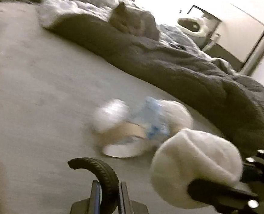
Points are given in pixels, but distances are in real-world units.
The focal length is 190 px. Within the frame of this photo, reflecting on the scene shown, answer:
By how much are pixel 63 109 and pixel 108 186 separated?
17.6cm

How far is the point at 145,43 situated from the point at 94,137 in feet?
1.219

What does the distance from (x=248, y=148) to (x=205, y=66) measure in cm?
32.2

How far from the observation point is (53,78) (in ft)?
1.021

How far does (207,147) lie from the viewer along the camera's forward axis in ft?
0.377

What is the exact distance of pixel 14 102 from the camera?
233 mm

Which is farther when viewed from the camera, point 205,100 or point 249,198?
point 205,100

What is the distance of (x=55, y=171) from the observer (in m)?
0.176

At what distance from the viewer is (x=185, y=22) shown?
75.36 inches

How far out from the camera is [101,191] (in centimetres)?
11.0

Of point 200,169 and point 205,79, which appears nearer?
point 200,169

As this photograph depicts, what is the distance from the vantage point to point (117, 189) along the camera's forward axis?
0.112 metres

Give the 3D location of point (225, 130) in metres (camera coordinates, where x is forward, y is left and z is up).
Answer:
(0.419, -0.233, -0.049)

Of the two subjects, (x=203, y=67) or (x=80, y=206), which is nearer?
(x=80, y=206)

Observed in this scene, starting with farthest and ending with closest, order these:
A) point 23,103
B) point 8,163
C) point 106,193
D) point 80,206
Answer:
1. point 23,103
2. point 8,163
3. point 106,193
4. point 80,206

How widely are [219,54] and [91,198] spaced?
90.31 inches

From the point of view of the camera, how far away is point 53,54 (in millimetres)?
390

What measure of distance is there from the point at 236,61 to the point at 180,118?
2053mm

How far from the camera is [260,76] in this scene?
1.879 meters

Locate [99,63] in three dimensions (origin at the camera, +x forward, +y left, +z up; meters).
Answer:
(0.439, 0.075, 0.107)

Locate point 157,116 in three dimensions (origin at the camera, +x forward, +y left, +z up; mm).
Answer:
(246, -34, -13)

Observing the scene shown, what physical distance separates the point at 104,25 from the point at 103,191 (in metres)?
0.449

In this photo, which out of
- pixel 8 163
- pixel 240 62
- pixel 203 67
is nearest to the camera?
pixel 8 163
